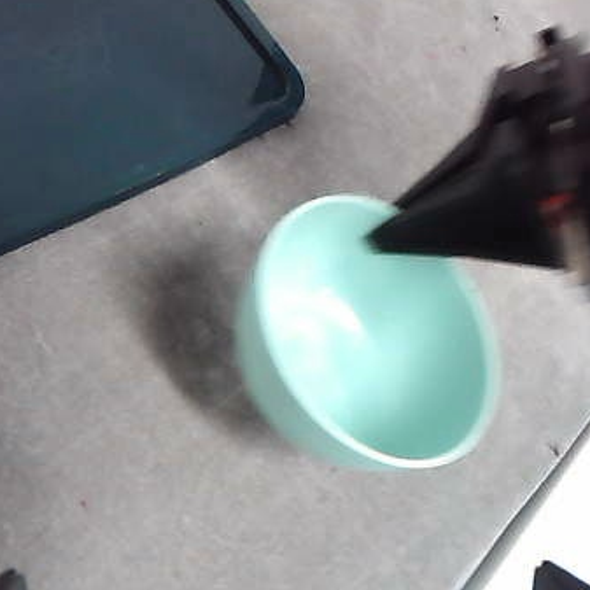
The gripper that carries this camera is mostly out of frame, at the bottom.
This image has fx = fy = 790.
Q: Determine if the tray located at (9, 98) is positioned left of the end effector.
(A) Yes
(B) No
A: (A) Yes
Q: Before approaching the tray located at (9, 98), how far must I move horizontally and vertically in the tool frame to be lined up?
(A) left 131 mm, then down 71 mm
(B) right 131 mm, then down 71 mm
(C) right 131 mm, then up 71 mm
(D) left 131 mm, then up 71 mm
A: (D) left 131 mm, then up 71 mm
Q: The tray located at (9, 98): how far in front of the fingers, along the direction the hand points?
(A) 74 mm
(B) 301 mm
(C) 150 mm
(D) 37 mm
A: (B) 301 mm
